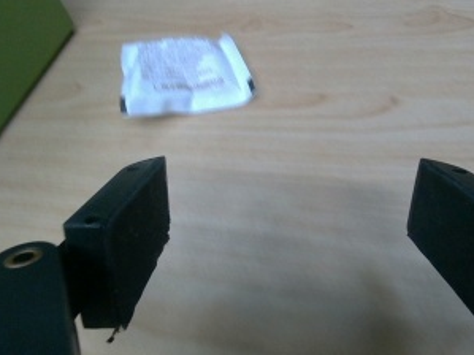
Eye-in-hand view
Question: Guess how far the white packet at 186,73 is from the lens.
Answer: That's 6.9 in.

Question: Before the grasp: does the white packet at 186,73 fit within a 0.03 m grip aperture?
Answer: No

